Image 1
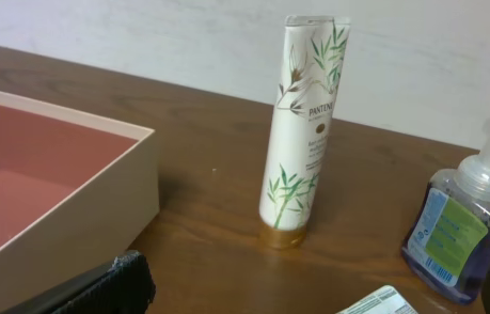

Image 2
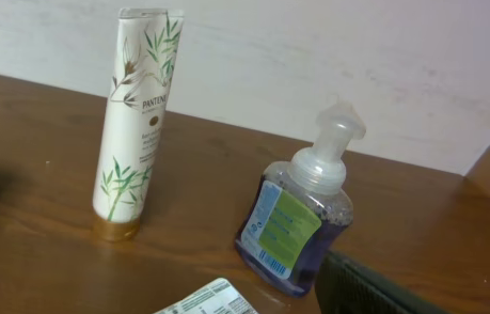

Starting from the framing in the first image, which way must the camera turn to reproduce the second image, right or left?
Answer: right
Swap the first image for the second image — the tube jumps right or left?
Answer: left
